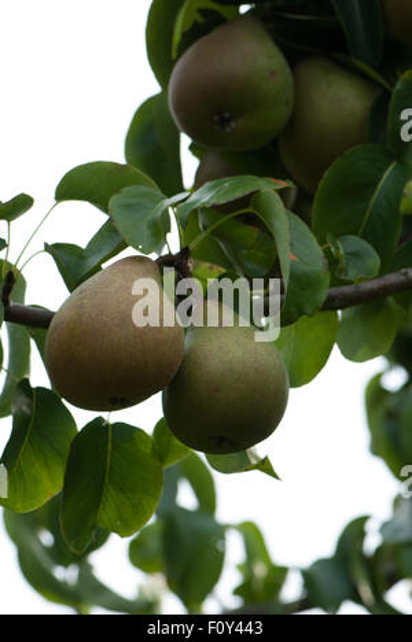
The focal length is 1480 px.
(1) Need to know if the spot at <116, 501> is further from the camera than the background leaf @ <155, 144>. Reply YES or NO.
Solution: NO
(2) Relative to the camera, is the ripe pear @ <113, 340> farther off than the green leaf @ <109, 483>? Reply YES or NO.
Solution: NO
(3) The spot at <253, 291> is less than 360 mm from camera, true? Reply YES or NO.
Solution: NO
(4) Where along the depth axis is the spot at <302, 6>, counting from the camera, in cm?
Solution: 79.4
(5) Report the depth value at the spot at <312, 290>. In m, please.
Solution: 0.657
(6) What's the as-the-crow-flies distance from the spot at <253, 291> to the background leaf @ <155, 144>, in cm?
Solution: 14.5
